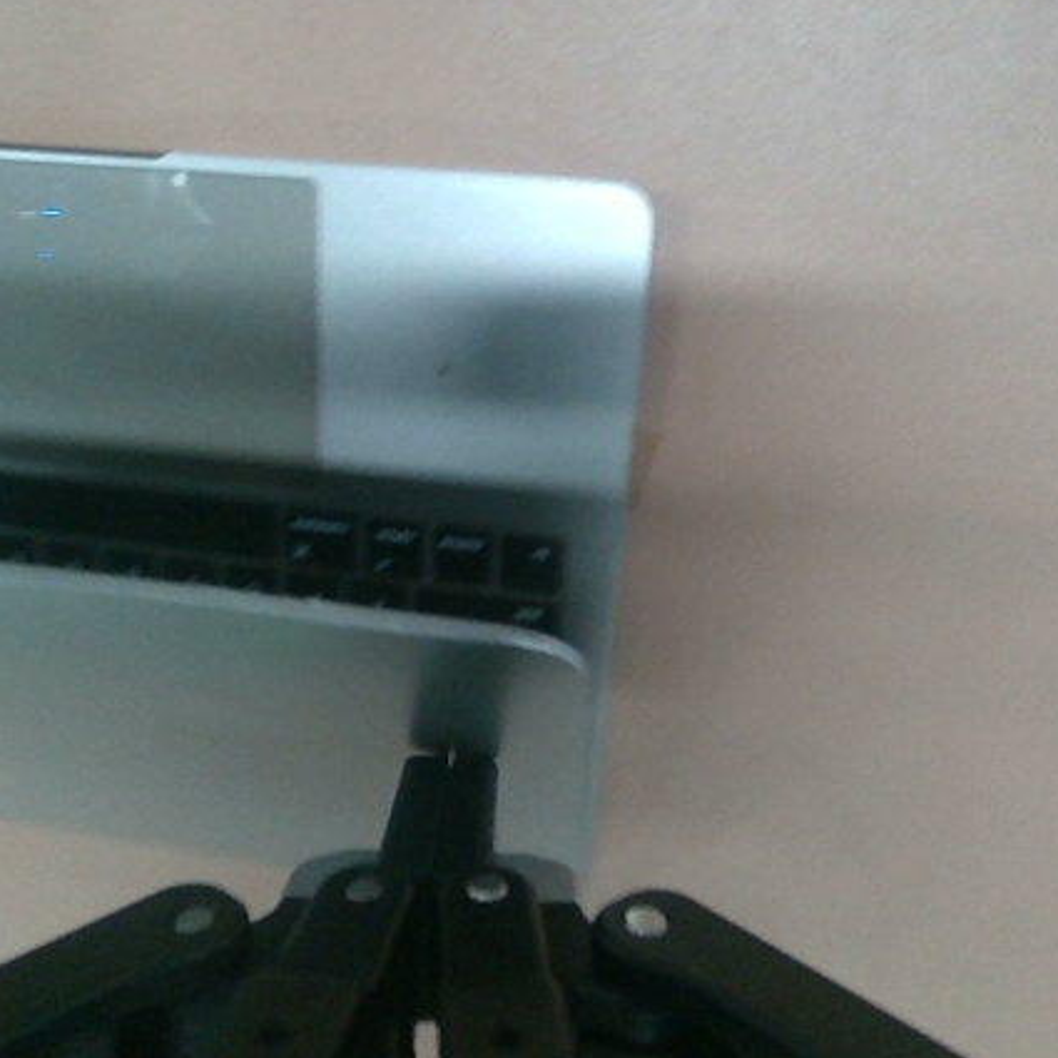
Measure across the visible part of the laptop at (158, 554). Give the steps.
True size ≈ 17.2 cm
Opposite edges: (140, 835), (186, 154)
Size in the image = sqrt((186 - 140)^2 + (835 - 154)^2) = 683 px
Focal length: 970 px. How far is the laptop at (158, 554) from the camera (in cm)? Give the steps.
Distance = focal length * true size / size in the image = 970 * 17.2 / 683 = 24.4 cm
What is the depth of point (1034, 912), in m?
0.277
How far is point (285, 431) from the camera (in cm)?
25.9
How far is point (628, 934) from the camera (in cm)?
10.7
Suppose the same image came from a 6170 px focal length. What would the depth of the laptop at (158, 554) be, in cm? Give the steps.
Distance = focal length * true size / size in the image = 6170 * 17.2 / 683 = 155.4 cm
